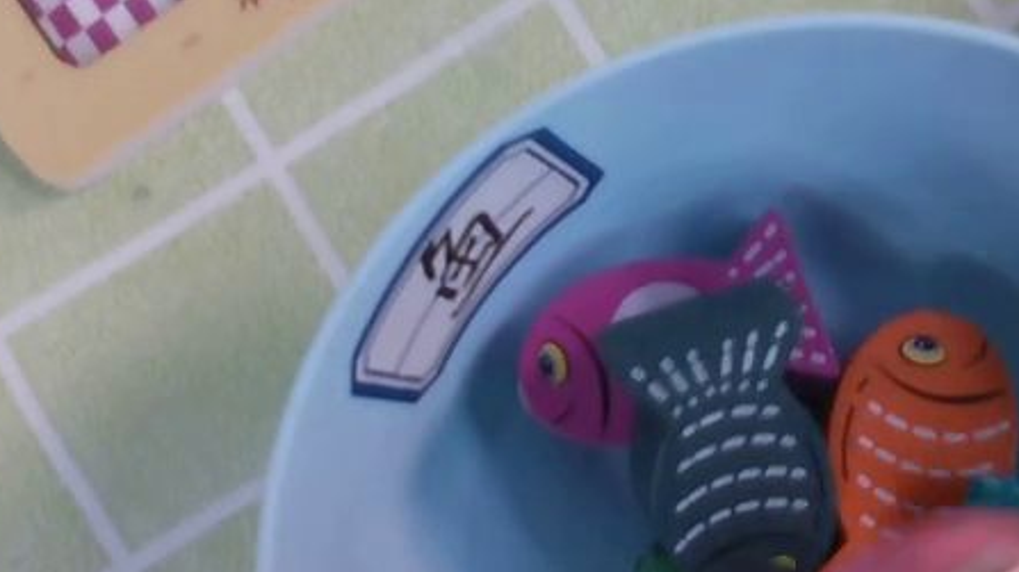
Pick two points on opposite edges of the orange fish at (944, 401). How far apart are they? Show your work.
Real size ~ 2.5 cm
Edge pixels: (831, 455), (1007, 372)
Apparent size = sqrt((1007 - 831)**2 + (455 - 372)**2) = 195 px
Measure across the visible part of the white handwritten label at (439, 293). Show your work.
Real size ~ 3.8 cm
Edge pixels: (356, 395), (563, 143)
Apparent size = sqrt((563 - 356)**2 + (395 - 143)**2) = 326 px
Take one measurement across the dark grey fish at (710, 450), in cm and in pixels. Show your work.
Real size ~ 2.3 cm
Edge pixels: (640, 472), (814, 419)
Apparent size = sqrt((814 - 640)**2 + (472 - 419)**2) = 182 px
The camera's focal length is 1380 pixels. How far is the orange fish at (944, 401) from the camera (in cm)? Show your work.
Distance from the camera = focal length * real size / apparent size = 1380 * 2.5 / 195 = 17.7 cm
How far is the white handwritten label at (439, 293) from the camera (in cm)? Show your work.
Distance from the camera = focal length * real size / apparent size = 1380 * 3.8 / 326 = 16.1 cm
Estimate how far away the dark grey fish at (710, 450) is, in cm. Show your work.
Distance from the camera = focal length * real size / apparent size = 1380 * 2.3 / 182 = 17.4 cm
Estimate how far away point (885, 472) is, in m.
0.171
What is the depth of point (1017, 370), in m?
0.183
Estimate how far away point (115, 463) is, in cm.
20.1
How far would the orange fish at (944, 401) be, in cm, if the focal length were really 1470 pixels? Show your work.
Distance from the camera = focal length * real size / apparent size = 1470 * 2.5 / 195 = 18.8 cm
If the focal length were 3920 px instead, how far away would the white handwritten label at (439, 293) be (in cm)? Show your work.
Distance from the camera = focal length * real size / apparent size = 3920 * 3.8 / 326 = 45.7 cm
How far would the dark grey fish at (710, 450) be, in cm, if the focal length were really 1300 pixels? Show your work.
Distance from the camera = focal length * real size / apparent size = 1300 * 2.3 / 182 = 16.4 cm
